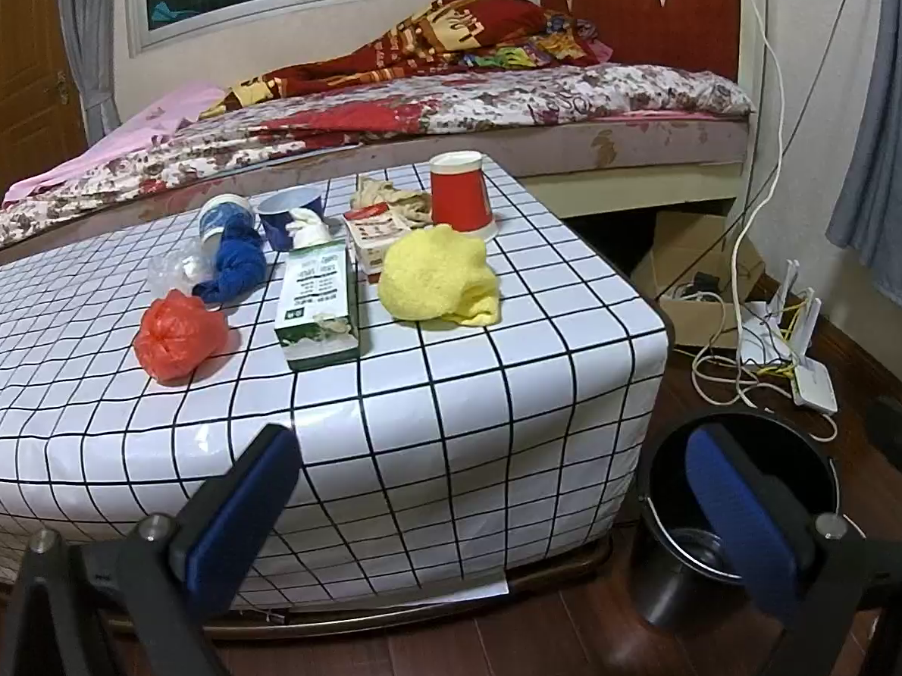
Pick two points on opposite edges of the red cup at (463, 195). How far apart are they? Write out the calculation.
True span ≈ 5.2 cm
Opposite edges: (432, 202), (486, 191)
Apparent span = sqrt((486 - 432)^2 + (202 - 191)^2) = 55 px
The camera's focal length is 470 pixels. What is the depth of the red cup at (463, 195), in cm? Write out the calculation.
Depth = focal length * true span / apparent span = 470 * 5.2 / 55 = 44.4 cm
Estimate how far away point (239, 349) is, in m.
0.330
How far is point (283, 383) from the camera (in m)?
0.293
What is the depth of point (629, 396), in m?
0.330
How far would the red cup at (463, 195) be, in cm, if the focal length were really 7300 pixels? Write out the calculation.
Depth = focal length * true span / apparent span = 7300 * 5.2 / 55 = 690.2 cm
